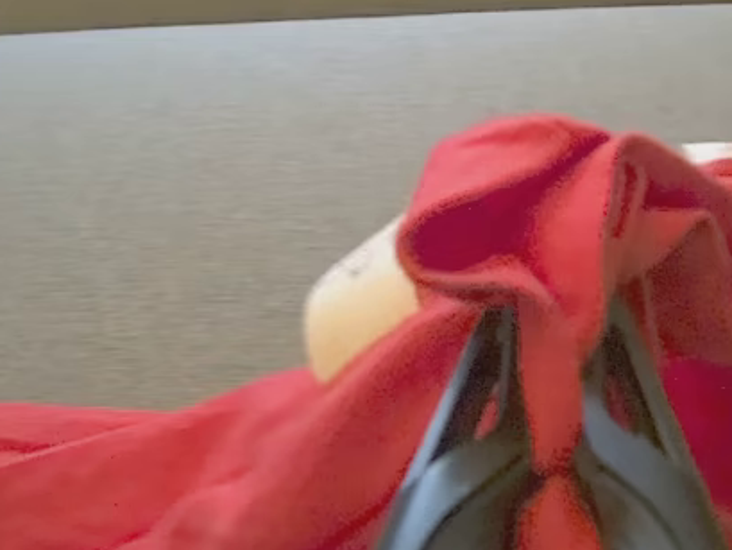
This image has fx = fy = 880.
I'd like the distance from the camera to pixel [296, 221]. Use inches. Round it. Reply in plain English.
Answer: Looking through the camera, pixel [296, 221] is about 13 inches away.
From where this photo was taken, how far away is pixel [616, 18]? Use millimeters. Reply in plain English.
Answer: Measured from the camera, pixel [616, 18] is 391 millimeters away.
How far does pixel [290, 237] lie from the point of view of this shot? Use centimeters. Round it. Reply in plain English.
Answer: The distance from the camera to pixel [290, 237] is 31 centimeters.
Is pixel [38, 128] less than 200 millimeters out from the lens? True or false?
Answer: False.
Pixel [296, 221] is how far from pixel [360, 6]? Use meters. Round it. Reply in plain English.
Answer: As the crow flies, pixel [360, 6] to pixel [296, 221] is 0.29 meters.
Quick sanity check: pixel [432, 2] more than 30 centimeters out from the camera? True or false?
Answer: True.
